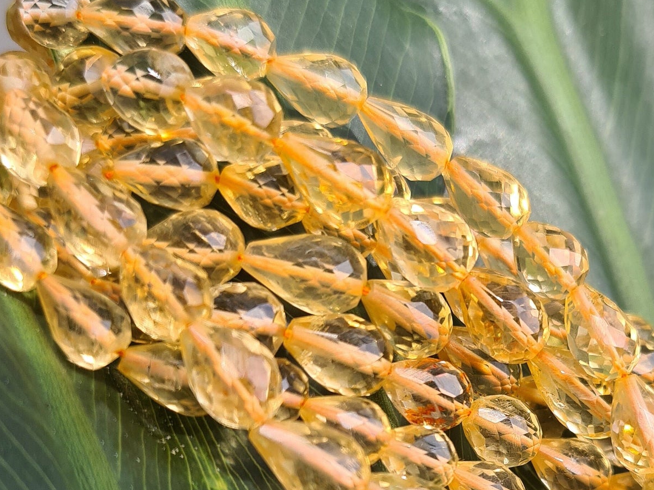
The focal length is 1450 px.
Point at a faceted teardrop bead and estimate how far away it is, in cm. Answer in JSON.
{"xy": [308, 271], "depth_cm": 11.6}
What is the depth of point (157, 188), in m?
0.12
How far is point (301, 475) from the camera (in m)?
0.12
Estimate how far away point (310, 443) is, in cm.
11.5
